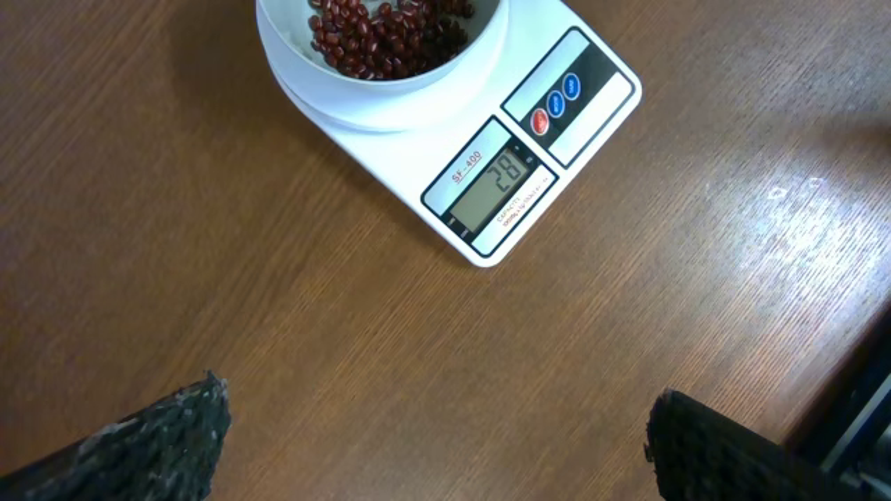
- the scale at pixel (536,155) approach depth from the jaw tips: 20.1 centimeters
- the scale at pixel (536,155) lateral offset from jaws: Right: 5.5 centimeters
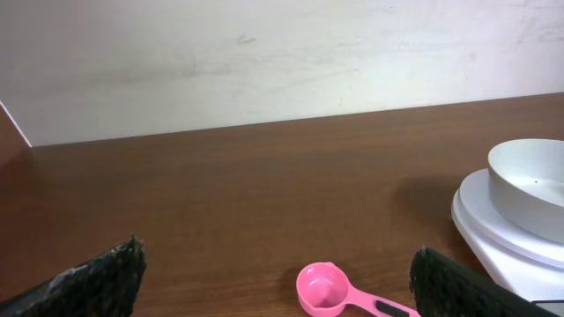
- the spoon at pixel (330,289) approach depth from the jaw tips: 11.0 centimeters
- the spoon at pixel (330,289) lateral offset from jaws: Right: 4.5 centimeters
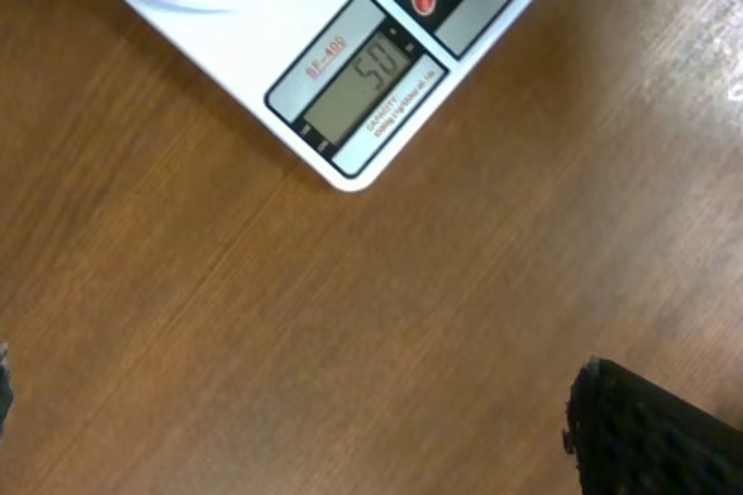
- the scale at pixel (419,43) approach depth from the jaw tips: 20.0 centimeters
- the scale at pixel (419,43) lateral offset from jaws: Right: 5.5 centimeters
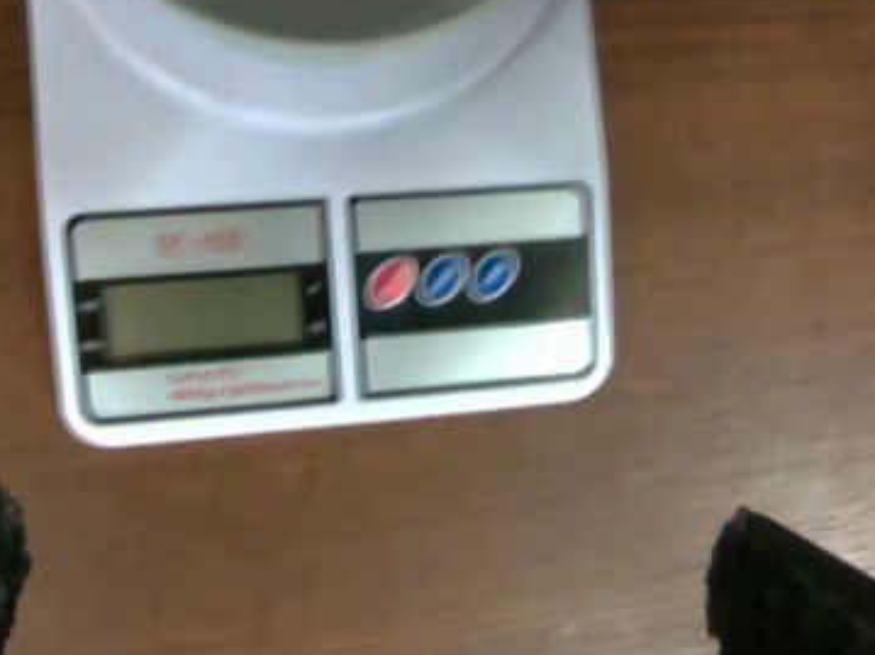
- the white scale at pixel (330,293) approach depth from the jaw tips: 12.0 centimeters
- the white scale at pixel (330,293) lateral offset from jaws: Left: 1.3 centimeters
